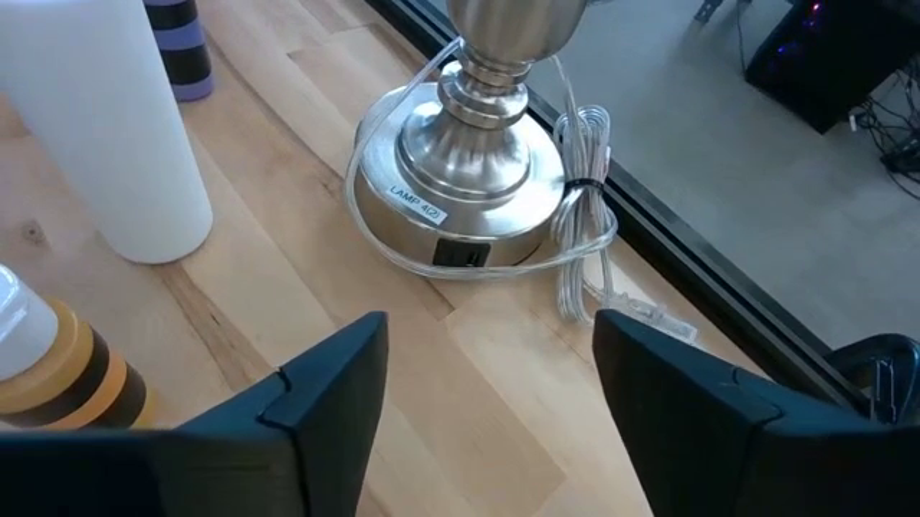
Robot self-check: advance 100 millimeters in gripper direction; still short of the white bottle near <84, 84>? True or false?
=> False
Per the end effector's camera, does it need to go up or down to point at the white bottle near <84, 84>?
=> up
What's the along-axis gap between the gripper tips and the white cap in millimeters?
=> 9
Is the gripper lined up with the white cap to within 50 millimeters? True or false?
=> False
